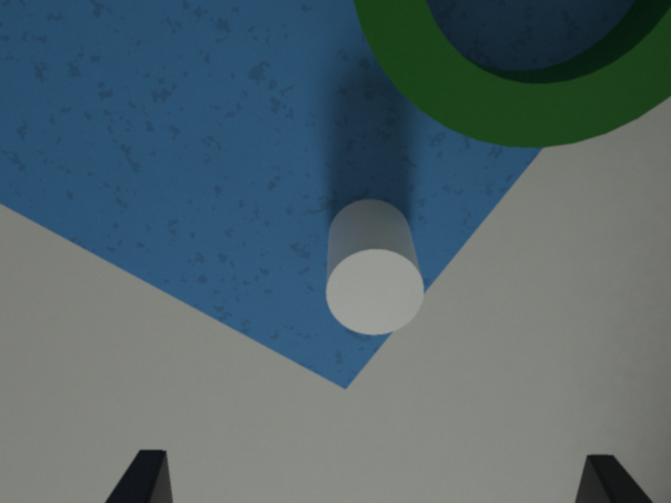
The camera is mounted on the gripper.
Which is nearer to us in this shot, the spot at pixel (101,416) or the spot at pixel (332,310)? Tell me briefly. The spot at pixel (332,310), I think.
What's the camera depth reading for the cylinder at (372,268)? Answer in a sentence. I'd estimate 0.194 meters.
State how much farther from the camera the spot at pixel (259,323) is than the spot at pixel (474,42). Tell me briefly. Estimated 0.046 meters.
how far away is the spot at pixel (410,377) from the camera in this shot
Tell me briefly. Roughly 0.264 meters from the viewpoint.
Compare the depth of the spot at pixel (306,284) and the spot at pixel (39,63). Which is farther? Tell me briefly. Probably the spot at pixel (306,284).
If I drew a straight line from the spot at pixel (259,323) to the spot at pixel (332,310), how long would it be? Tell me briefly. Straight line: 0.061 meters.
